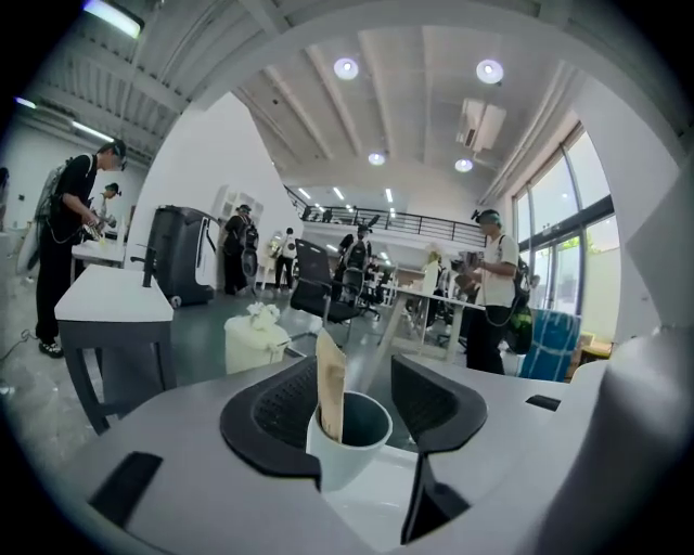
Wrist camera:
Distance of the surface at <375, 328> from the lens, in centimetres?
279.0
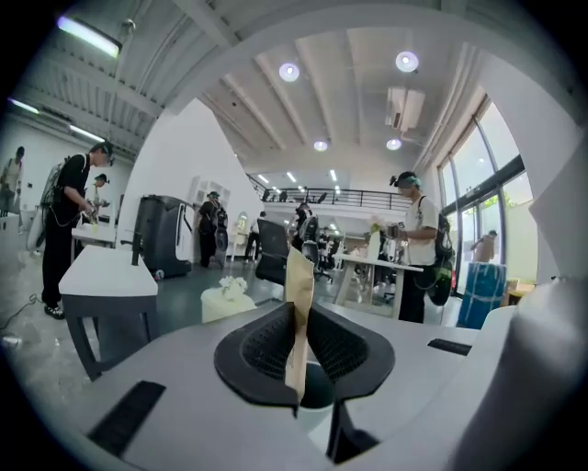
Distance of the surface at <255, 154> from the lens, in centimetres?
717.8
